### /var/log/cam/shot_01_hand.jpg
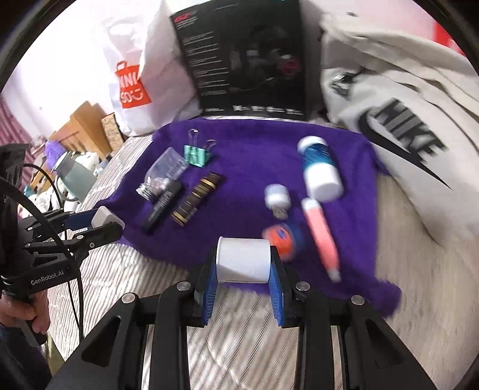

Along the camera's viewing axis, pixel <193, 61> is 24.3 cm out.
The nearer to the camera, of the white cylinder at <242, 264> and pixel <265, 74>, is the white cylinder at <242, 264>.
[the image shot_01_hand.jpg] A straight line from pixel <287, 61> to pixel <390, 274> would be 30.3 cm long.
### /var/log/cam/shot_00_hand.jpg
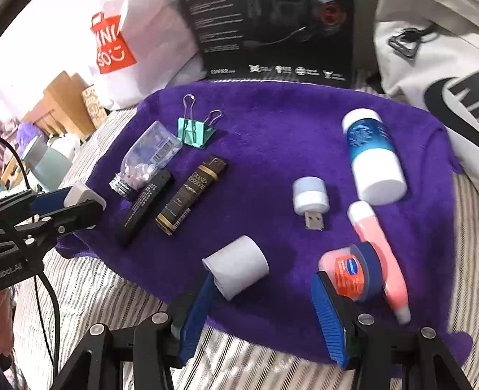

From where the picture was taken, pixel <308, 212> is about 14.2 cm away.
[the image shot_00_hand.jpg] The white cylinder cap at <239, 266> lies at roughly 12.4 cm from the camera.
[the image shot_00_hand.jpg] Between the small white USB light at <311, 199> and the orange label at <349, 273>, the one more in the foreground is the orange label.
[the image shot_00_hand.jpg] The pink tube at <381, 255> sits 11.4 cm from the camera.
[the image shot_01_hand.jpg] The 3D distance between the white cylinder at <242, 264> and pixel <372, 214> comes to 13.3 cm.
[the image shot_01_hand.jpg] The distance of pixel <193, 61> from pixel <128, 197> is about 25.6 cm.
